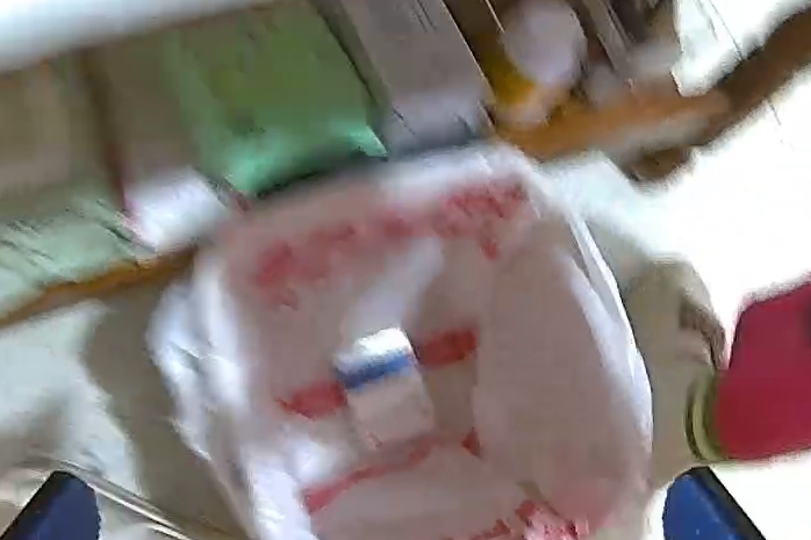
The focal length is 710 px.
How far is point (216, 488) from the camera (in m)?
0.57
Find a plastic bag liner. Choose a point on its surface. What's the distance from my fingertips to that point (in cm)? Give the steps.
Where the fingertips would meet: at (375, 459), depth: about 13.1 cm
Plastic bag liner: at (458, 251), depth: about 48.2 cm
Ahead = object depth - fingertip depth = 48.2 - 13.1 = 35.1 cm
Right of the fingertips: about 5.5 cm
Down from the fingertips: about -5.0 cm
Total distance = sqrt(ahead^2 + right^2 + down^2) = sqrt(35.1^2 + 5.5^2 + (-5.0)^2) = 35.9 cm
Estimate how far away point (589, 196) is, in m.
0.68
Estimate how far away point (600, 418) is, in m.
0.40
